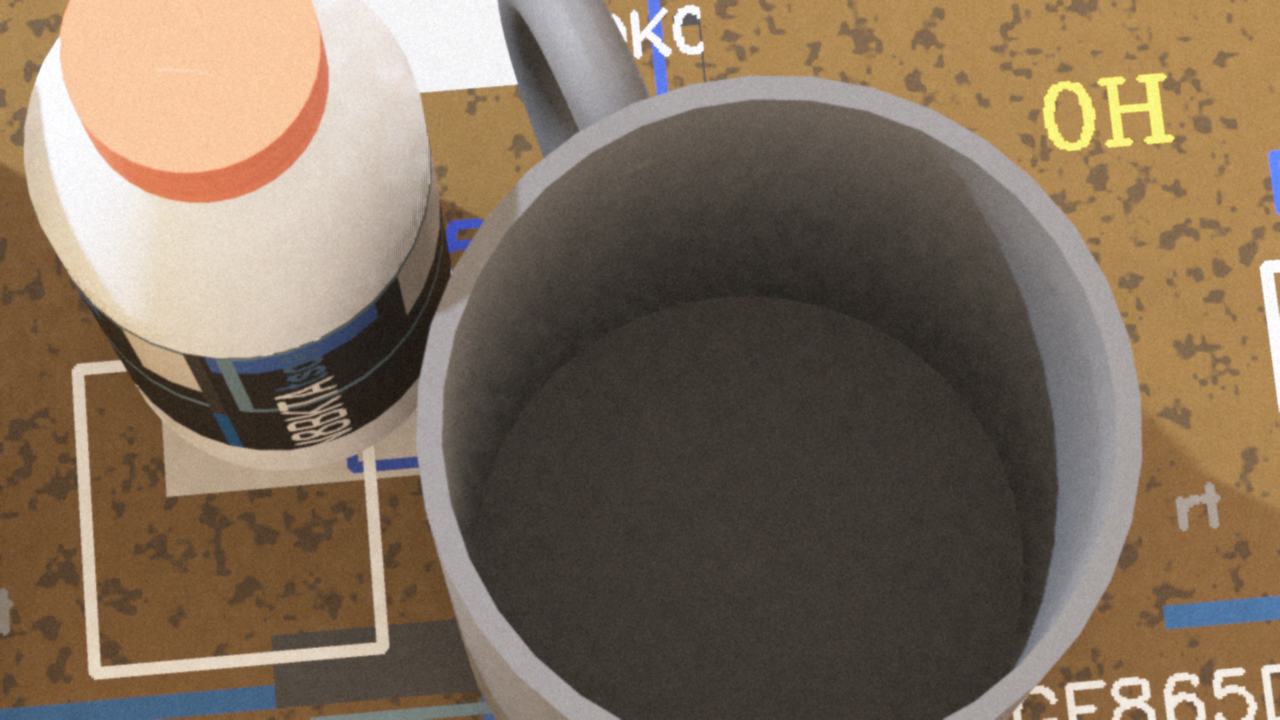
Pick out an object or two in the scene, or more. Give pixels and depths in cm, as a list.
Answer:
- mug (767,405): 52.1 cm

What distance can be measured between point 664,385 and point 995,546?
2.11 inches

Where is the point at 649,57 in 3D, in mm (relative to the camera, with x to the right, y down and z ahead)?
(1, -46, 537)

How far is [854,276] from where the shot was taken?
1.648ft

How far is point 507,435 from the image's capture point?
20.46 inches

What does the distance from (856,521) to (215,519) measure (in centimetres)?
9.4

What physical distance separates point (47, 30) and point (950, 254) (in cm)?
15.2

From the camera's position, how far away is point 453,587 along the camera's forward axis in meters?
0.422

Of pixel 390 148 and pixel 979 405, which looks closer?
pixel 390 148

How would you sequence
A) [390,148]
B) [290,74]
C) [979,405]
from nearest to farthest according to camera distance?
1. [290,74]
2. [390,148]
3. [979,405]

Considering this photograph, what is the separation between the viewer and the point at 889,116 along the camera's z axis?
42.9 centimetres

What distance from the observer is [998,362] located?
0.488 metres

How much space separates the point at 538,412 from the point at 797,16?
0.241ft

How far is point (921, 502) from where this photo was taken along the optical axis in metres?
0.518

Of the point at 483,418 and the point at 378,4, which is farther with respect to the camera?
the point at 378,4

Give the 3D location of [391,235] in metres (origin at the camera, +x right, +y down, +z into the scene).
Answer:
(-0.031, -0.015, 0.441)

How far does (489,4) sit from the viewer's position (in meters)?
0.539

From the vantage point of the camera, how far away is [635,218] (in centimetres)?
46.9
